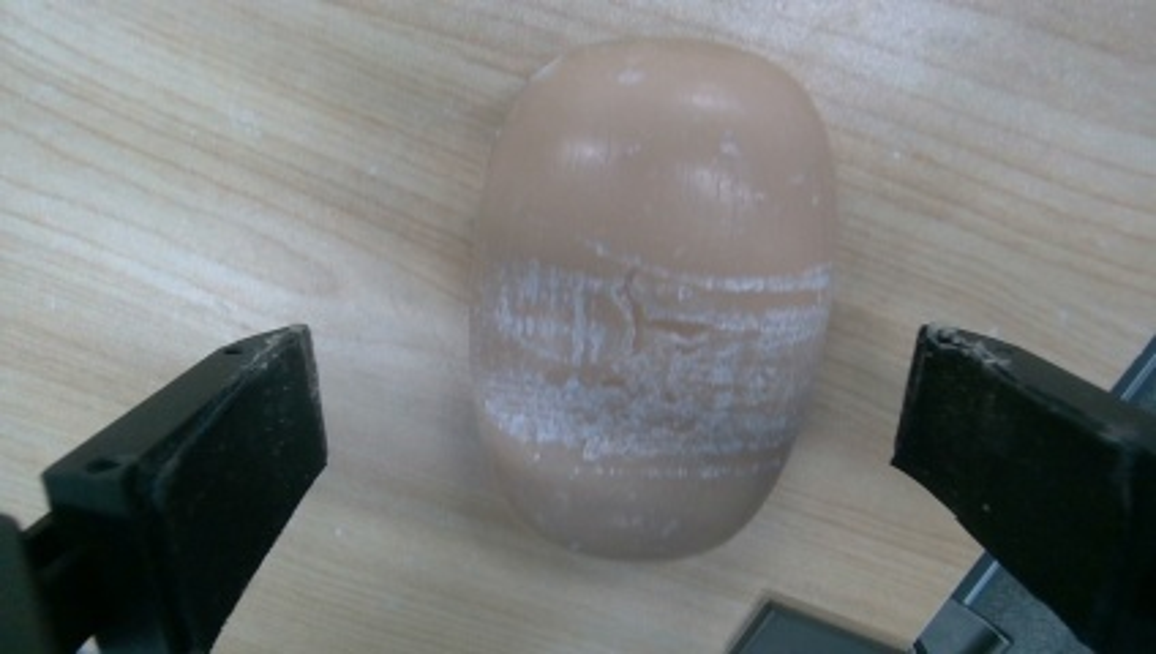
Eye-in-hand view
The soap bar at (652, 292) is approximately 2.1in in width.
In the real world, the longest dimension of the soap bar at (652, 292) is about 3.2in.
